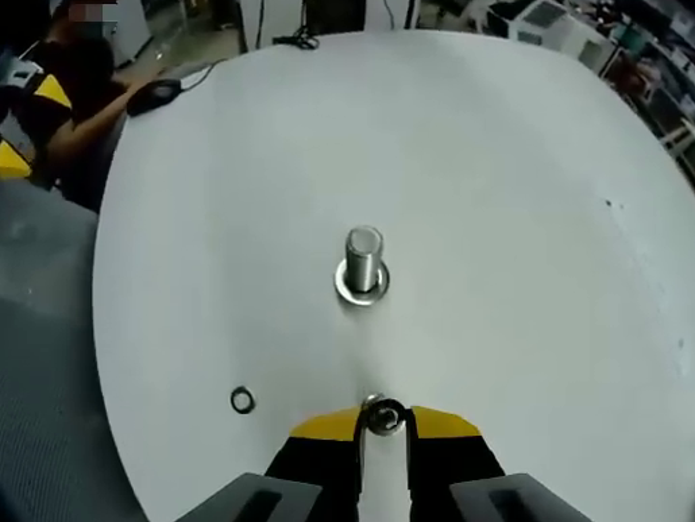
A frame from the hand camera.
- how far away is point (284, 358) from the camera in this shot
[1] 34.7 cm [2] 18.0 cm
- 2
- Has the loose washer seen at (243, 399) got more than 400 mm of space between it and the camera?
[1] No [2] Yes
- 1
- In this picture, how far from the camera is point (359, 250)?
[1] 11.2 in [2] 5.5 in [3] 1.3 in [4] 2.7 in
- 2
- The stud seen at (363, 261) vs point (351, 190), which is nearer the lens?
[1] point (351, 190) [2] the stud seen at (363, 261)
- 2
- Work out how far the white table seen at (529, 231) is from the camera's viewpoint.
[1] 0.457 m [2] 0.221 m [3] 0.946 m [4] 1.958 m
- 2
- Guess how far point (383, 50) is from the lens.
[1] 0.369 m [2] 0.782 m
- 1
